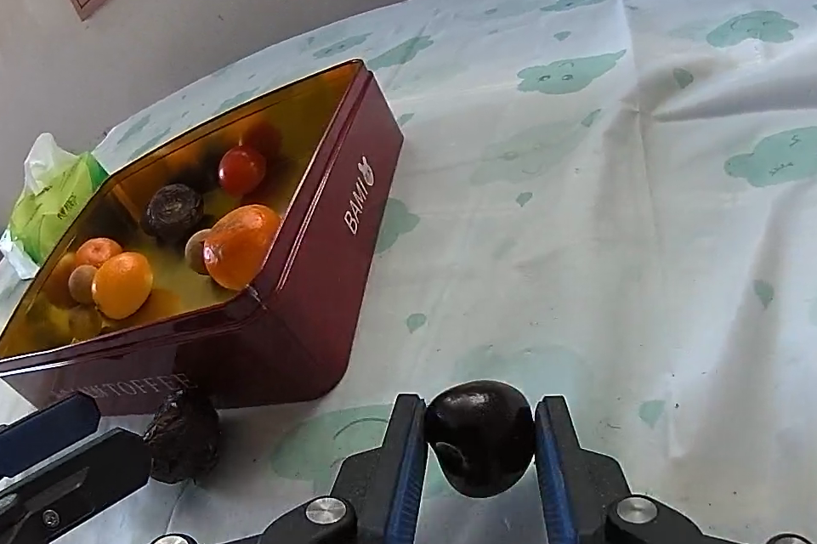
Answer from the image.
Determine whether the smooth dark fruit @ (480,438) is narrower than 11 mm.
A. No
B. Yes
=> A. No
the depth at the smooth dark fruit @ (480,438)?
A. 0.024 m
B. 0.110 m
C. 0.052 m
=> B. 0.110 m
